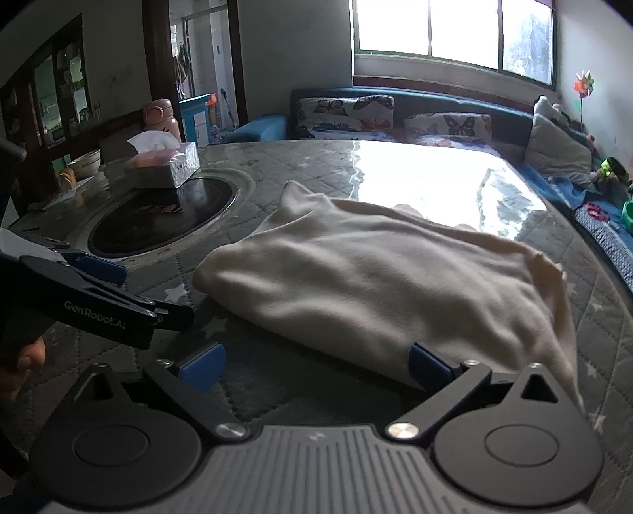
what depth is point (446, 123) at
1539 mm.

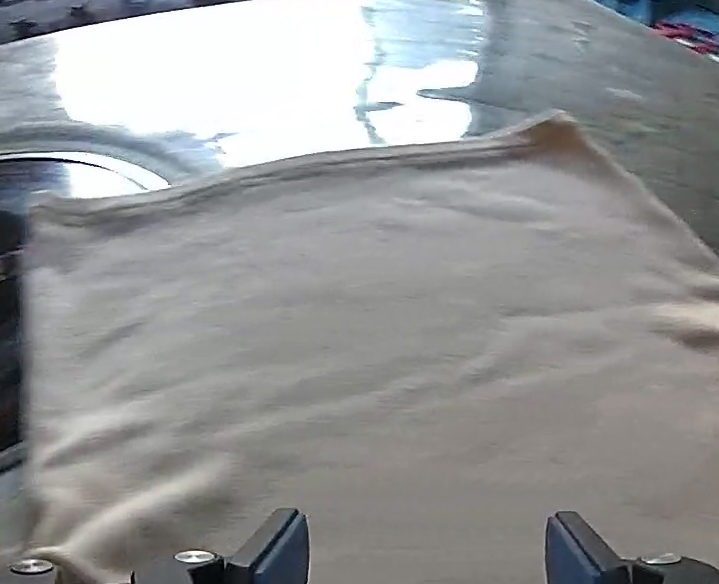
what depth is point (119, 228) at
316 mm.

